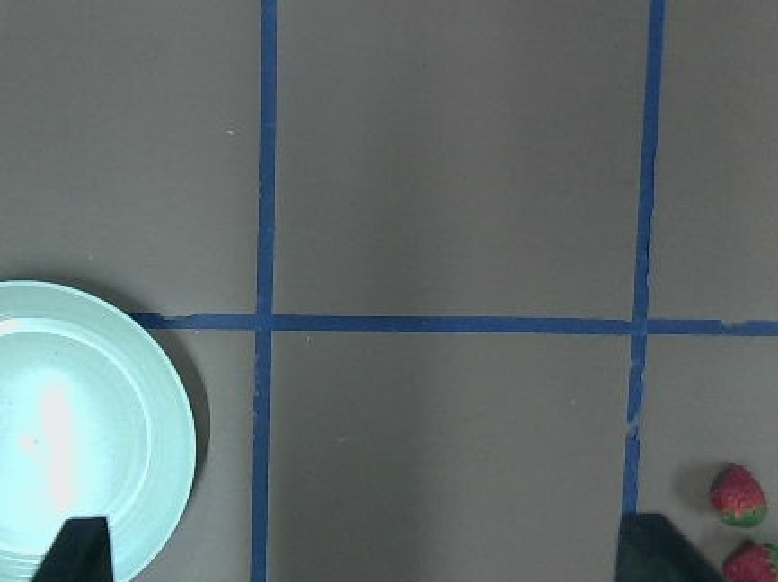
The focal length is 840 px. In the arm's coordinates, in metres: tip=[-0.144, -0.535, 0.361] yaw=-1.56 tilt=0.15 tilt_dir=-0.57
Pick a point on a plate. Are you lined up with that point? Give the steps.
Plate: pixel (22, 410)
Where the gripper would land: (285, 350)
Offset right in the picture ≈ -0.158 m
Offset up in the picture ≈ -0.033 m
Picture right, in the arm's axes = (cos(yaw), sin(yaw)) = (cos(-1.56), sin(-1.56)) = (0.011, -1.000)
Picture up, in the arm's axes = (-sin(yaw), cos(yaw)) = (1.000, 0.011)
Move = offset right · picture right + offset up · picture up = -0.158 · (0.011, -1.000) + (-0.033) · (1.000, 0.011) = (-0.035, 0.158) m
Target = tip + move = (-0.144, -0.535) + (-0.035, 0.158) = (-0.179, -0.377) m
Distance to move = √((-0.035)² + 0.158²) = 0.162 m
Lined up (within 0.02 m)? 0.162 ≥ 0.02, so no
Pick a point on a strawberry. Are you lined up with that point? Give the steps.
Strawberry: pixel (737, 494)
Where the gripper would land: (285, 350)
Offset right in the picture ≈ 0.278 m
Offset up in the picture ≈ -0.093 m
Picture right, in the arm's axes = (cos(yaw), sin(yaw)) = (cos(-1.56), sin(-1.56)) = (0.011, -1.000)
Picture up, in the arm's axes = (-sin(yaw), cos(yaw)) = (1.000, 0.011)
Move = offset right · picture right + offset up · picture up = 0.278 · (0.011, -1.000) + (-0.093) · (1.000, 0.011) = (-0.090, -0.279) m
Target = tip + move = (-0.144, -0.535) + (-0.090, -0.279) = (-0.234, -0.814) m
Distance to move = √((-0.090)² + (-0.279)²) = 0.293 m
Lined up (within 0.02 m)? 0.293 ≥ 0.02, so no
